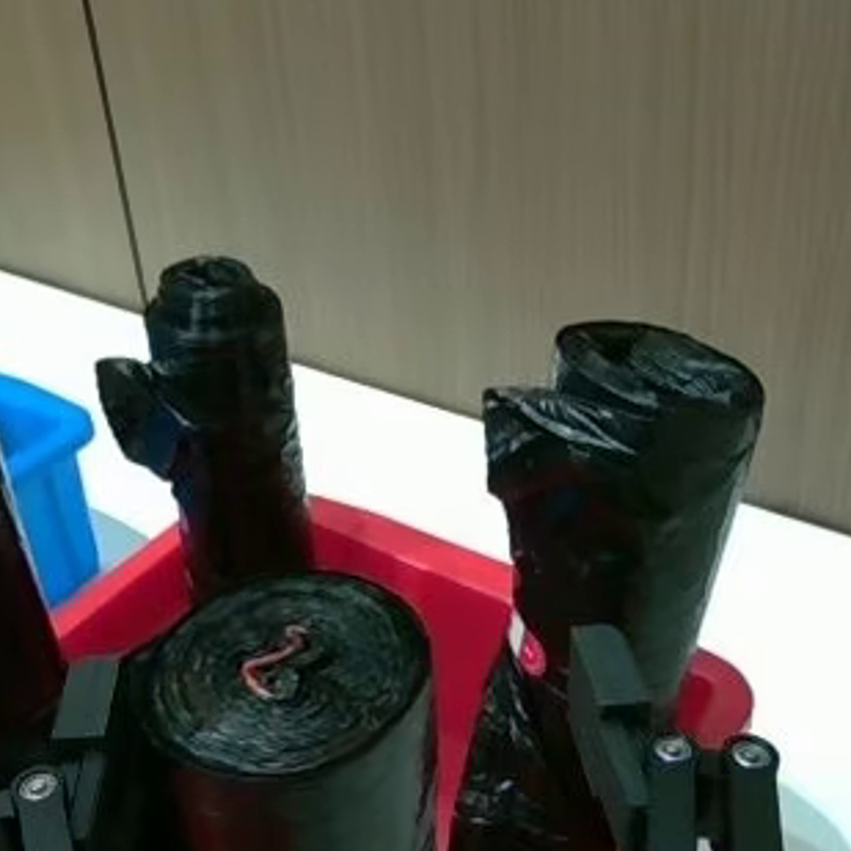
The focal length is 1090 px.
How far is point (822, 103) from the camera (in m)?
0.359
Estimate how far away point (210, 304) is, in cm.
28.7
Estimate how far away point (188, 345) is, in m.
0.287
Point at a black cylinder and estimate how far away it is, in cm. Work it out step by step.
Location: (287, 698)
Opposite edges: (167, 763), (431, 721)
Apparent size = sqrt((431 - 167)**2 + (763 - 721)**2) = 267 px
Actual size ~ 3.8 cm
Distance = focal length * actual size / apparent size = 1090 * 3.8 / 267 = 15.5 cm
